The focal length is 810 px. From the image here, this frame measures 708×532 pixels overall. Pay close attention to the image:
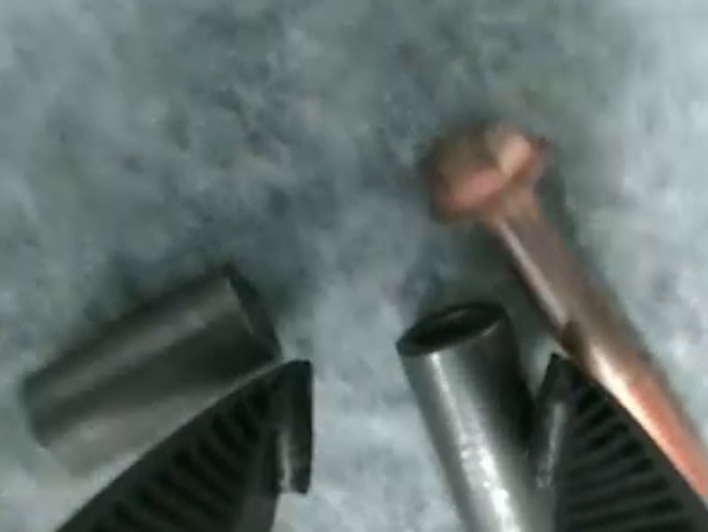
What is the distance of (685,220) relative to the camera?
13.0 cm

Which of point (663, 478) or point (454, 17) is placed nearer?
point (663, 478)

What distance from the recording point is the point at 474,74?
4.82 inches

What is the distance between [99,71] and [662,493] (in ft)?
0.307

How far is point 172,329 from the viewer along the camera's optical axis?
11.6 cm

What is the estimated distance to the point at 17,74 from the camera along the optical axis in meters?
0.117

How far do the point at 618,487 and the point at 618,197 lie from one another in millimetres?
50

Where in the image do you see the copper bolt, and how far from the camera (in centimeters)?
(552, 291), 12.2 centimeters

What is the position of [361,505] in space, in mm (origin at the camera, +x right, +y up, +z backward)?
(1, -39, -134)

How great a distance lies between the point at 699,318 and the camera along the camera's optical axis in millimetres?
133

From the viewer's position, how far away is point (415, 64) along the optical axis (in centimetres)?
12.1

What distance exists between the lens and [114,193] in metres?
0.122

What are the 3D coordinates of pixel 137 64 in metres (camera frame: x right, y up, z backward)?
(-0.031, 0.029, -0.118)

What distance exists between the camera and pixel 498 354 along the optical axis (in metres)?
0.117

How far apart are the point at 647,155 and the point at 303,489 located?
0.241ft

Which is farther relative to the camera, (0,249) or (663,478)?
(0,249)

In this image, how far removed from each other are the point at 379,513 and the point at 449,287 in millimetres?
39
